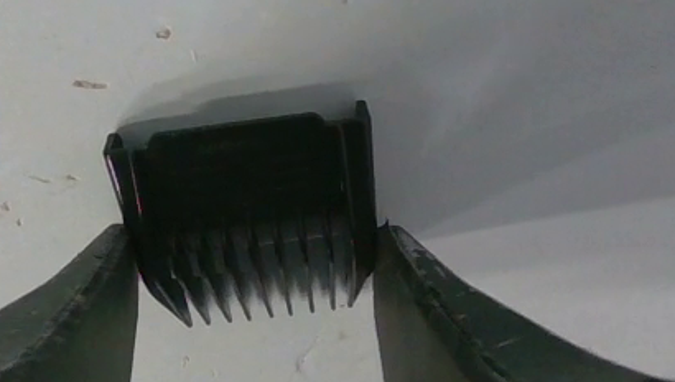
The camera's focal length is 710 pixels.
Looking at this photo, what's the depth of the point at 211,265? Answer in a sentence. The z-distance from the camera to the point at 211,265 is 14.2 centimetres.
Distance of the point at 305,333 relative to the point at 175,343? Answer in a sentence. From the point at 175,343 to the point at 305,333 it is 3.1 centimetres.
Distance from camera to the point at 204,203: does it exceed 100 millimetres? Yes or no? yes
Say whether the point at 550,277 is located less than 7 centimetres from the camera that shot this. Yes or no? no
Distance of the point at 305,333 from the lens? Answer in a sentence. Relative to the camera, the point at 305,333 sits at a depth of 16.9 centimetres.
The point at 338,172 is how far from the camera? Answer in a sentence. The point at 338,172 has a depth from the camera of 13.6 centimetres.
